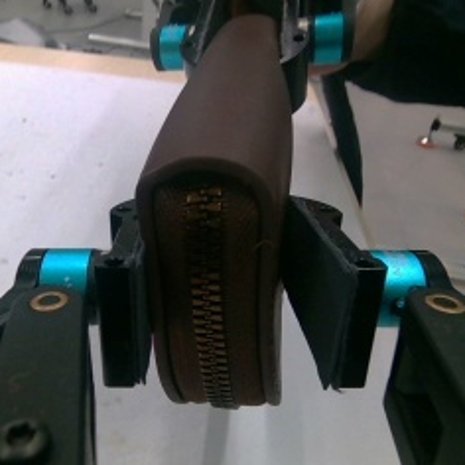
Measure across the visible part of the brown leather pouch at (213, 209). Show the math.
Actual size ~ 2.9 cm
Endpoints: (137, 206), (283, 213)
Size in the image = sqrt((283 - 137)**2 + (213 - 206)**2) = 146 px
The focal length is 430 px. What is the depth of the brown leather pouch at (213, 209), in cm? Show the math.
Depth = focal length * actual size / size in the image = 430 * 2.9 / 146 = 8.5 cm
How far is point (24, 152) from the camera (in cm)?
29.3
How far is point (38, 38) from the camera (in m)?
1.774
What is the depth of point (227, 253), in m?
0.085
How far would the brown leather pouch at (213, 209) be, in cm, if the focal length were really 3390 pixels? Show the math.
Depth = focal length * actual size / size in the image = 3390 * 2.9 / 146 = 67.3 cm
